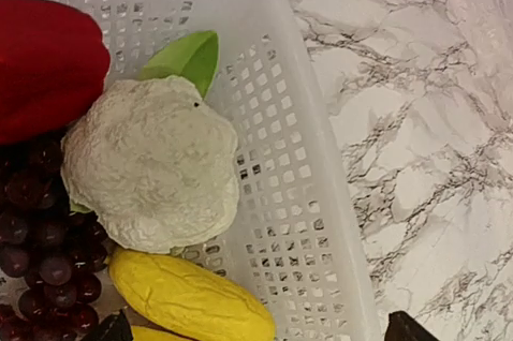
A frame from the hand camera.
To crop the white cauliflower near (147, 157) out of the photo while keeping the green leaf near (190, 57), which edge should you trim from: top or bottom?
bottom
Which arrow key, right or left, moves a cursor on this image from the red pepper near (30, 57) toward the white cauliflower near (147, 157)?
right
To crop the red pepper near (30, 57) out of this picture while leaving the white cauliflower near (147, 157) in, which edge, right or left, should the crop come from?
left
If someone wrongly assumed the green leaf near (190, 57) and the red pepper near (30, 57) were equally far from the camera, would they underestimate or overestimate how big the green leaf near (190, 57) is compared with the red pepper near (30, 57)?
underestimate
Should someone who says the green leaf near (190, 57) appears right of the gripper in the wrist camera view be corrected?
yes
